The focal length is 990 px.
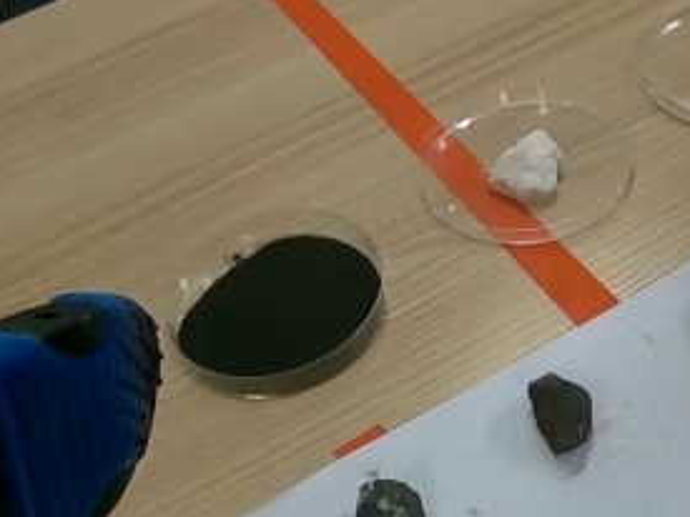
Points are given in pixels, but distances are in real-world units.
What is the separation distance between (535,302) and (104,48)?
1.000 ft

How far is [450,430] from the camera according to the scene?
13.52 inches

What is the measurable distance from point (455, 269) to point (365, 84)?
13.7 cm

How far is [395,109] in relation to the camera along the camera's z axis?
47.5 centimetres

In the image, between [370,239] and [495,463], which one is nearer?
[495,463]

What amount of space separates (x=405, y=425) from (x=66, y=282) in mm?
173

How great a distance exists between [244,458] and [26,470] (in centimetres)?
26.6

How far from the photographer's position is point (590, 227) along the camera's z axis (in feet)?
1.302

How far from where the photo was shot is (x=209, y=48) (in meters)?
0.541

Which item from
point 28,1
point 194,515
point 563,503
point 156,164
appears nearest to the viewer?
point 563,503

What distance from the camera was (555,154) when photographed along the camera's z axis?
1.363 ft

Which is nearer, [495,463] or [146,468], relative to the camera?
[495,463]

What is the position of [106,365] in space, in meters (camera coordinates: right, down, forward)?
(-0.025, 0.011, 0.105)

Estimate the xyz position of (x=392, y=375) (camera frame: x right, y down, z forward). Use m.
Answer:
(0.018, 0.044, 0.367)

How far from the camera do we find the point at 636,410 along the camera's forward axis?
33.3 cm

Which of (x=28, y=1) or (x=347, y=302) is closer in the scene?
(x=347, y=302)

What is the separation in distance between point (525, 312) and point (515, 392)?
0.038 m

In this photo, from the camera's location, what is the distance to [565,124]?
44.3 centimetres

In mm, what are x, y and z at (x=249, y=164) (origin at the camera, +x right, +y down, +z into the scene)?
(-43, -43, 469)

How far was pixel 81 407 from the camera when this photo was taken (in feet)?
0.332

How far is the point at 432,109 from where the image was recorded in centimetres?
46.9

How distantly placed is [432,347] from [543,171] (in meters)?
0.093

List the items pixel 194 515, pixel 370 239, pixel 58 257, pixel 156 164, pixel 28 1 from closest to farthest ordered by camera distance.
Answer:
pixel 194 515 < pixel 370 239 < pixel 58 257 < pixel 156 164 < pixel 28 1
